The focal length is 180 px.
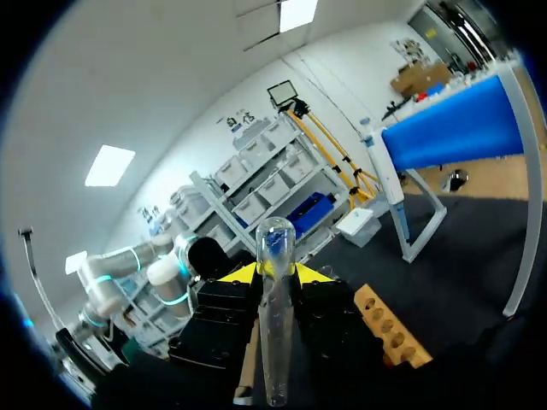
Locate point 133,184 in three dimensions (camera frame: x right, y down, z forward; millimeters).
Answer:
(-2327, -236, 2241)

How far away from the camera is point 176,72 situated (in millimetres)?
1294

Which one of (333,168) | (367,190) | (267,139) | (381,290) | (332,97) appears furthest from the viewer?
(332,97)

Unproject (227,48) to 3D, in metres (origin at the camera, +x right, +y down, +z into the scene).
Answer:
(-0.564, -1.728, 1.460)

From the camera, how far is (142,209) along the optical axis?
2.41m

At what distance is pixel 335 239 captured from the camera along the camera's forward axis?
2.232 ft

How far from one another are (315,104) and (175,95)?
1.86 metres

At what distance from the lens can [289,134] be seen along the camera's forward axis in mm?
1784

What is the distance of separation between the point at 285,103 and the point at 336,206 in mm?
1150

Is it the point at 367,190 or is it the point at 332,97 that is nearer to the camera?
the point at 367,190

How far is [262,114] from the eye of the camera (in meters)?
2.30

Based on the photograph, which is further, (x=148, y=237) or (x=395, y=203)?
(x=148, y=237)

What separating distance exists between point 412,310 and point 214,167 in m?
2.49

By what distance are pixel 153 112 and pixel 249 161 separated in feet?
4.31

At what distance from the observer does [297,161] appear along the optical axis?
5.687 ft

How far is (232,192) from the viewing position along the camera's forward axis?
5.945ft

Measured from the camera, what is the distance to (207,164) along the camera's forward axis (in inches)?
92.43

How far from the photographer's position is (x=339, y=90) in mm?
2276

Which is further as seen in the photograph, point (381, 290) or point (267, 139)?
point (267, 139)

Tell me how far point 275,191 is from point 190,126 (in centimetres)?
173.5

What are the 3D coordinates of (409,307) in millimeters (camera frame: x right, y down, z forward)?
(235, 191, 210)

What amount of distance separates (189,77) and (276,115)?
127.5 centimetres

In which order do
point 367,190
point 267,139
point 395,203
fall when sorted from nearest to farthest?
point 395,203
point 267,139
point 367,190
